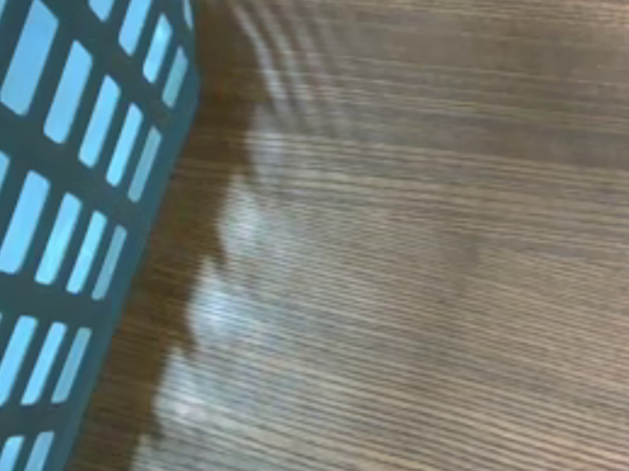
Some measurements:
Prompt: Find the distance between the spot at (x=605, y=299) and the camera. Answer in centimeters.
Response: The spot at (x=605, y=299) sits about 28.6 centimeters away.

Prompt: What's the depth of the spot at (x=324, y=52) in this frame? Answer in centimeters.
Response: Around 33.2 centimeters.

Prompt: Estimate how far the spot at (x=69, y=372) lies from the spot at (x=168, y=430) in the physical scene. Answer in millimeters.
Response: The distance is about 57 millimeters.

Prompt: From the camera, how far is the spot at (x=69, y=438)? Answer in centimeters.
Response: Depth: 29.9 centimeters.

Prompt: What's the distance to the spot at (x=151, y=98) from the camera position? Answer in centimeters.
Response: Approximately 27.2 centimeters.

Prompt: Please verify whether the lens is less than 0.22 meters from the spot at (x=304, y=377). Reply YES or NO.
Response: NO

